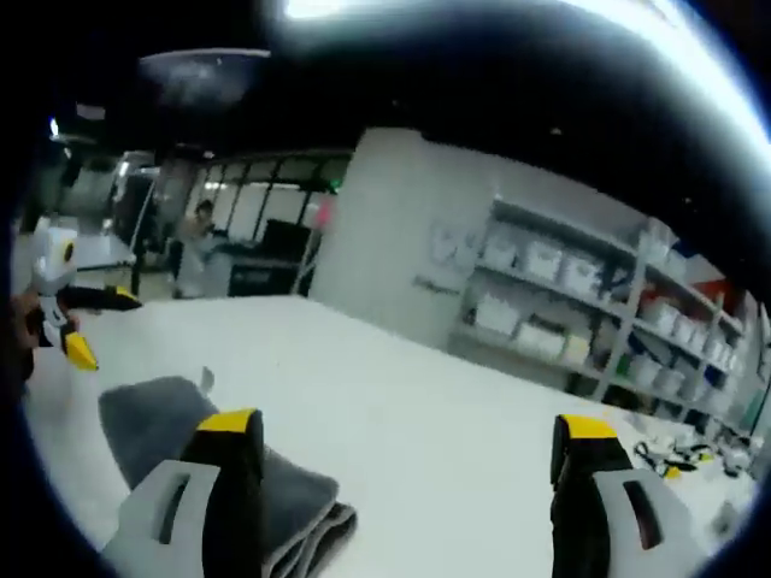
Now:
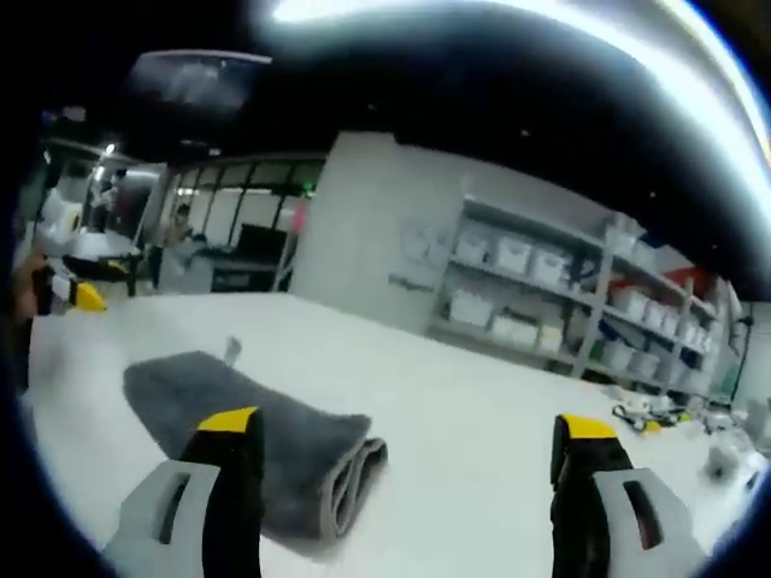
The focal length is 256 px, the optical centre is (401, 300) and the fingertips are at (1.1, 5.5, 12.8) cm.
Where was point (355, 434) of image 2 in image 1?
[321, 500]
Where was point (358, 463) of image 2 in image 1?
[314, 539]
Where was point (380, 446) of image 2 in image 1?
[347, 517]
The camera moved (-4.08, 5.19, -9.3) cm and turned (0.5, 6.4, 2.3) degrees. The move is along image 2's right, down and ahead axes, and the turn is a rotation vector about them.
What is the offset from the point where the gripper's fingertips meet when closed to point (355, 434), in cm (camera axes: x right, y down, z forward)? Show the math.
Same point in image 1: (321, 500)
Lens distortion: too large to triangulate
Depth ≈ 25.7 cm
Right of the camera ≈ -5.1 cm
Down from the camera ≈ 15.1 cm
From the fingertips = (right, down, depth) − fingertips = (-5.1, 15.1, 25.7) − (1.1, 5.5, 12.8) = (-6.2, 9.6, 12.9) cm
Between the fingers? no
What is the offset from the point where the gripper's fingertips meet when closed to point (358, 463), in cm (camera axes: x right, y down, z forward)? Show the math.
Same point in image 1: (314, 539)
Lens distortion: too large to triangulate
Depth ≈ 22.4 cm
Right of the camera ≈ -4.5 cm
Down from the camera ≈ 16.9 cm
From the fingertips = (right, down, depth) − fingertips = (-4.5, 16.9, 22.4) − (1.1, 5.5, 12.8) = (-5.6, 11.4, 9.6) cm
Between the fingers? no
